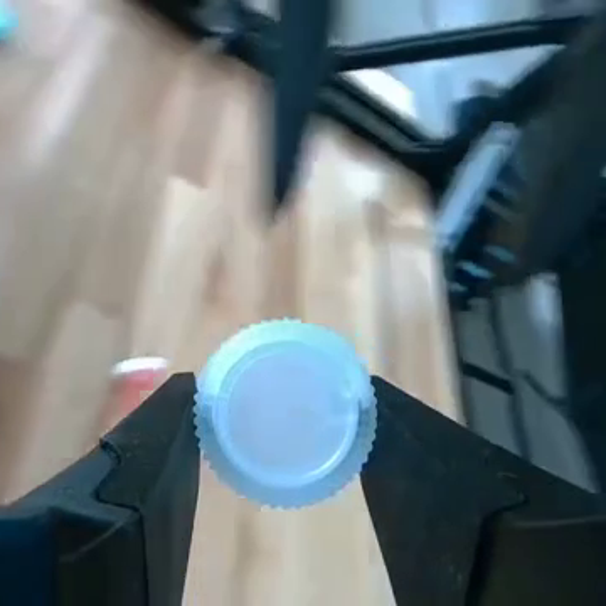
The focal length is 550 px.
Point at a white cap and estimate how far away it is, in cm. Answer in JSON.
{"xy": [285, 409], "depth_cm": 9.4}
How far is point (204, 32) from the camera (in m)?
0.52
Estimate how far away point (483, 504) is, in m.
0.06
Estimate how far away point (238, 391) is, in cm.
9.4
